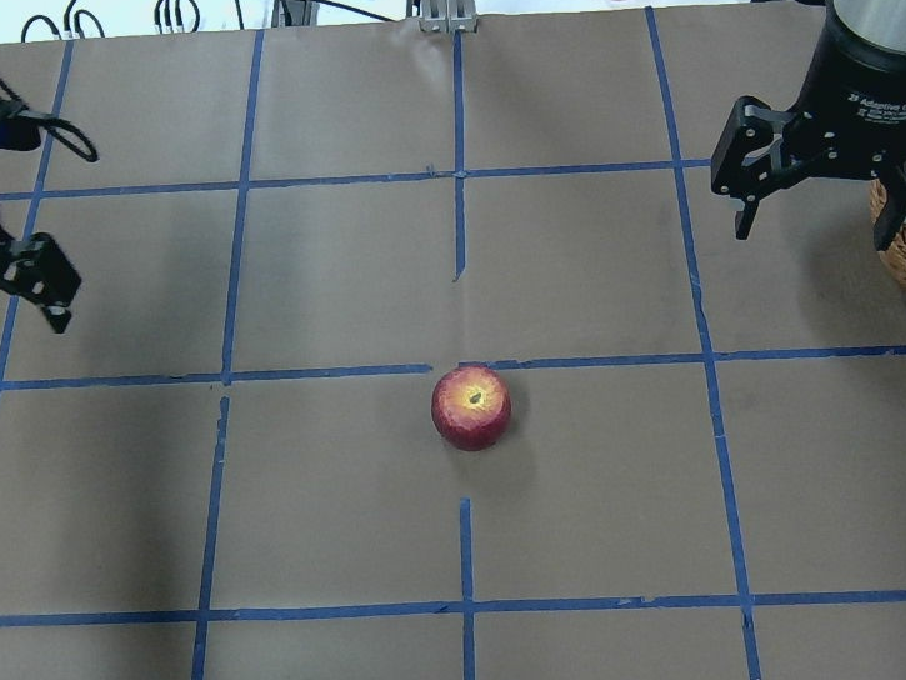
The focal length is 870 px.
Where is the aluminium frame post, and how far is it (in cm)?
(446, 0), 102.4 cm
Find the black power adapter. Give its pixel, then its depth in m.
(285, 11), 1.159 m
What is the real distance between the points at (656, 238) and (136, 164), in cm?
59.8
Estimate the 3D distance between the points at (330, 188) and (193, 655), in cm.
51.6
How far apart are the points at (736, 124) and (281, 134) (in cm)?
62.4
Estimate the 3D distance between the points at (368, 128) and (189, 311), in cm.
29.9
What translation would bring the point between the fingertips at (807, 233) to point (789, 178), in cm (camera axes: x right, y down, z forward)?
-3.7, -2.4, -6.1
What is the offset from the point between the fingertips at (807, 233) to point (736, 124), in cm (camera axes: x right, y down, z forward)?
-7.2, -5.5, -6.8
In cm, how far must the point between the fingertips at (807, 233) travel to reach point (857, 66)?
16.3
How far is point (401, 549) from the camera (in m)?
0.806
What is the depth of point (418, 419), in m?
0.864
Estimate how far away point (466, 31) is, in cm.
105.2
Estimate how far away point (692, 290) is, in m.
0.904
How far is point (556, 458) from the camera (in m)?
0.836
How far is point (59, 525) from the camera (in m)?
0.837
